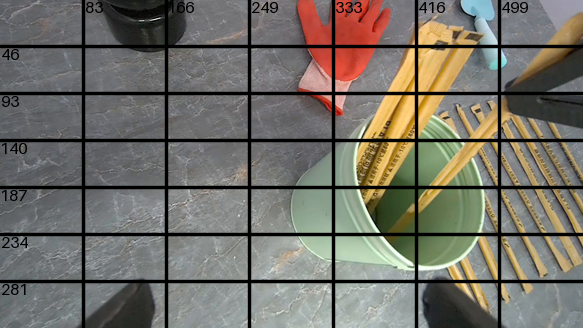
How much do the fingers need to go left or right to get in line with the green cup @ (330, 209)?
right 3.6 centimetres

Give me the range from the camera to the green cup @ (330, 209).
21.8 centimetres

